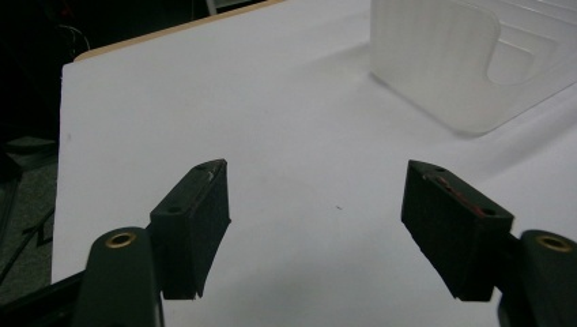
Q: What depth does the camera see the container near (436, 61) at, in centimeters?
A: 21.6 centimeters
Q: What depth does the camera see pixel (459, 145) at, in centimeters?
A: 22.7 centimeters
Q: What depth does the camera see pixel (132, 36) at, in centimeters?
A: 151.8 centimeters
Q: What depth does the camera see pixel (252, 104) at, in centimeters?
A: 28.2 centimeters
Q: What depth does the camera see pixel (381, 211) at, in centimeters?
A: 19.4 centimeters
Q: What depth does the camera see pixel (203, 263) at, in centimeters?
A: 7.9 centimeters
